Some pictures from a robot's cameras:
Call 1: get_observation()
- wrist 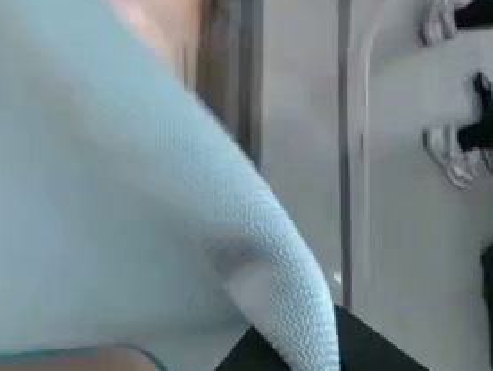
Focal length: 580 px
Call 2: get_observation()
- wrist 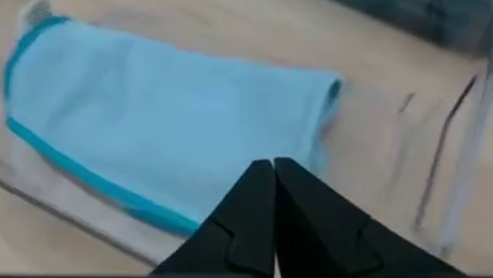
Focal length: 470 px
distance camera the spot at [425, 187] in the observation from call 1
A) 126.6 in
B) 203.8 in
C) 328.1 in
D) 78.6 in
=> D)
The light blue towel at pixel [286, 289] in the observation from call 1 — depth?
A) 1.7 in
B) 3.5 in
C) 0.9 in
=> B)
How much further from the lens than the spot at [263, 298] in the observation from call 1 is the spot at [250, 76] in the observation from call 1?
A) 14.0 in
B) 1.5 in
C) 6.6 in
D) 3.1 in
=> C)
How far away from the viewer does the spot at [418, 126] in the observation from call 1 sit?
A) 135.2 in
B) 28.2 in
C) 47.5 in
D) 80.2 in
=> D)
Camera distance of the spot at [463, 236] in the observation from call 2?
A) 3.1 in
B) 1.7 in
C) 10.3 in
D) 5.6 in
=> C)
